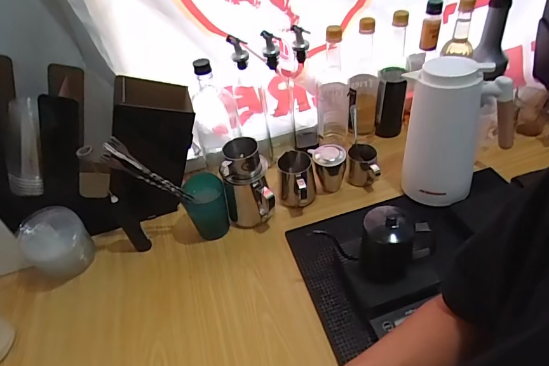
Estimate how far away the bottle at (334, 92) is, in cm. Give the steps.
Endpoints: (333, 25), (332, 144)
Physical span: about 24.8 cm
Span in pixels = sqrt((333 - 332)^2 + (144 - 25)^2) = 119 px
Focal length: about 380 px
Depth = focal length * physical span / span in pixels = 380 * 24.8 / 119 = 79.2 cm
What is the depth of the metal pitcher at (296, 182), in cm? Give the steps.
Endpoints: (295, 149), (298, 208)
Physical span: about 11.4 cm
Span in pixels = sqrt((298 - 295)^2 + (208 - 149)^2) = 59 px
Depth = focal length * physical span / span in pixels = 380 * 11.4 / 59 = 73.4 cm
